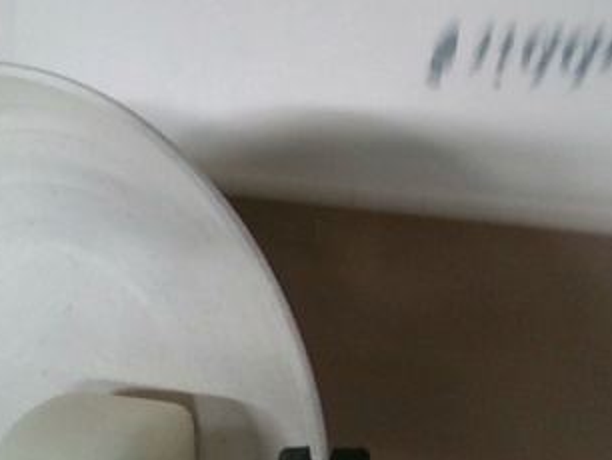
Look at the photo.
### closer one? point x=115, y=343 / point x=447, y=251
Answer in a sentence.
Point x=115, y=343 is in front.

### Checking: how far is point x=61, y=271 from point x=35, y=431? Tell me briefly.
Roughly 4.0 cm in a straight line.

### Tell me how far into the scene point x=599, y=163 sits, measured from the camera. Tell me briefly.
Looks like 20.6 cm.

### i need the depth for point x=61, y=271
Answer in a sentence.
That's 20.6 cm.

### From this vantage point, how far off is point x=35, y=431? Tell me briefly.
Looks like 19.8 cm.

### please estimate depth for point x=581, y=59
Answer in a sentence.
I'd say 20.5 cm.

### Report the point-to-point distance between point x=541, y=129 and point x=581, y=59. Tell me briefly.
Approximately 2.2 cm.

